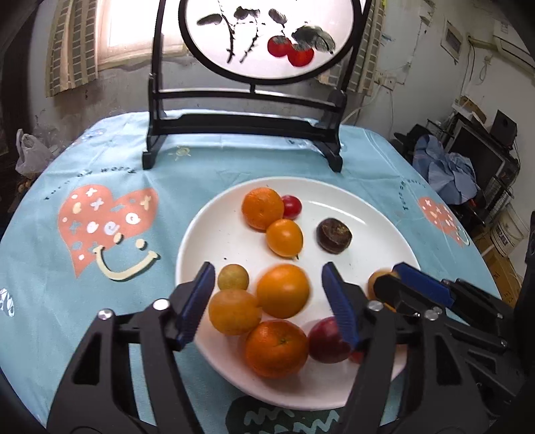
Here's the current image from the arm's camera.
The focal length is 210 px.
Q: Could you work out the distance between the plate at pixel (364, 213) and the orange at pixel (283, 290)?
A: Estimated: 0.175 metres.
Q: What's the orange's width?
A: It's about 0.041 metres across.
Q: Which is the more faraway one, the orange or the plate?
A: The plate, it's more distant.
